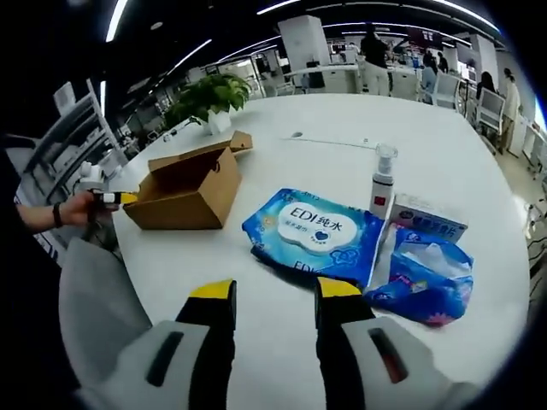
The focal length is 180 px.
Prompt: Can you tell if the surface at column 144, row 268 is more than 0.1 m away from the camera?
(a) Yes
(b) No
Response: a

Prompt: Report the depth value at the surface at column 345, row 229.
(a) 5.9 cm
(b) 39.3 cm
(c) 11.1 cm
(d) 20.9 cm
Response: d

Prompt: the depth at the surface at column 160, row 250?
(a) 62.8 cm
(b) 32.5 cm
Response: b

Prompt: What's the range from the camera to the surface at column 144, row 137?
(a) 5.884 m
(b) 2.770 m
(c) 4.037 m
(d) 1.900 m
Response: c

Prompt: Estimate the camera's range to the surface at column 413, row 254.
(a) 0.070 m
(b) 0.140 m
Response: b

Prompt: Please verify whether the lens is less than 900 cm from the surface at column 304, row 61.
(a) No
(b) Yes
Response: b

